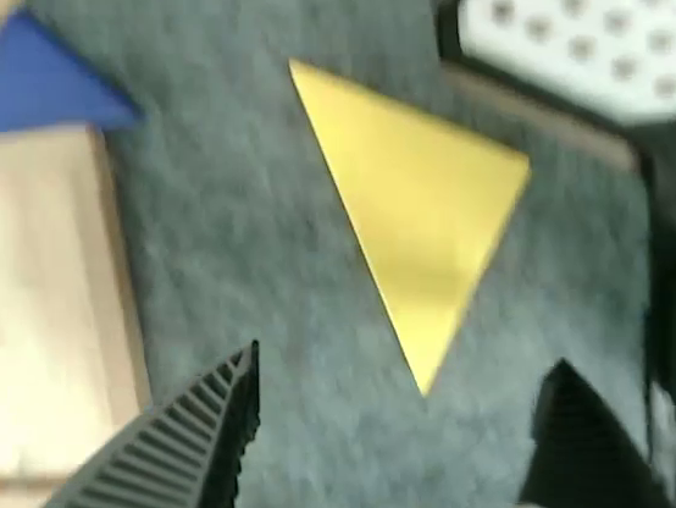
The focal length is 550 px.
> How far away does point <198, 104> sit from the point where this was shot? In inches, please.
5.3
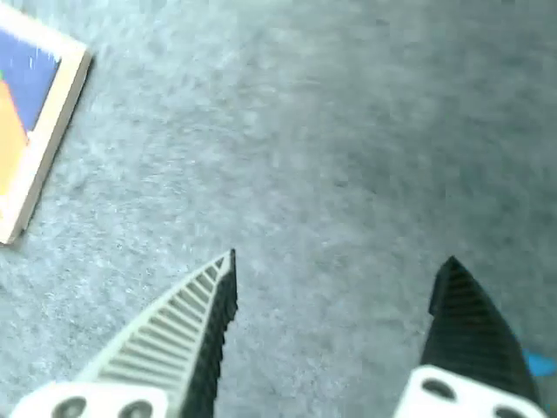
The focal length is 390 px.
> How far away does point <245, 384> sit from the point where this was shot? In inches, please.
9.5
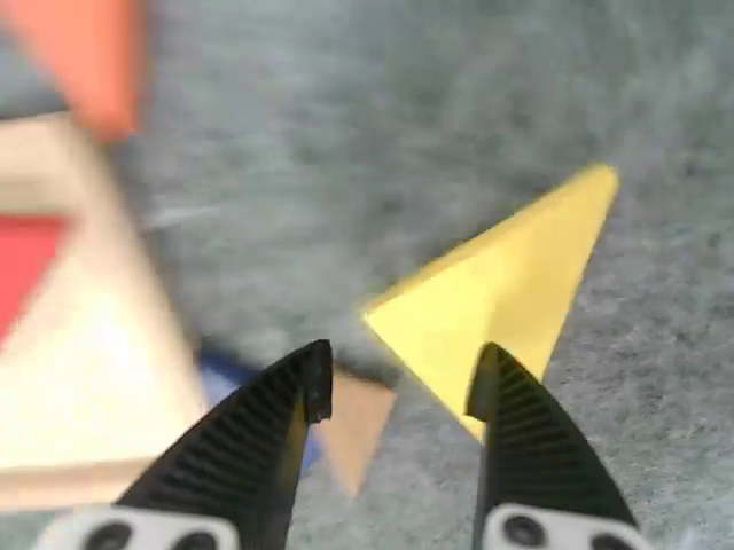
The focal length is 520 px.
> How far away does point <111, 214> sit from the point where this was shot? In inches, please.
5.1
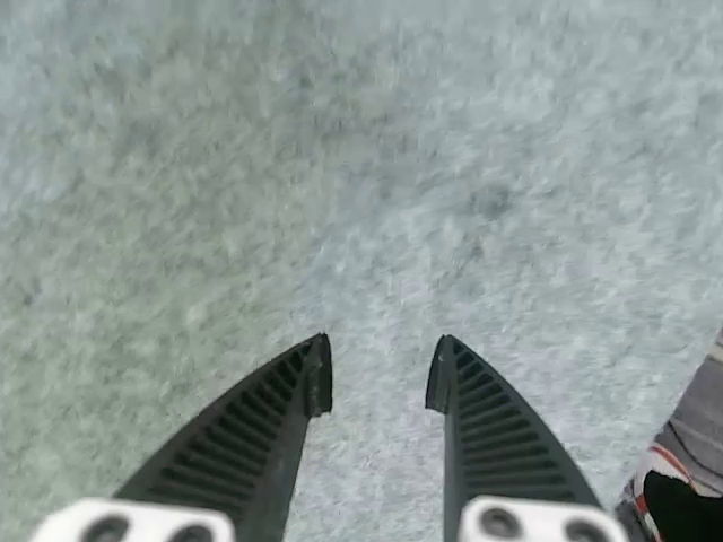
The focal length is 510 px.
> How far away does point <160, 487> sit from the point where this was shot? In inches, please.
3.2
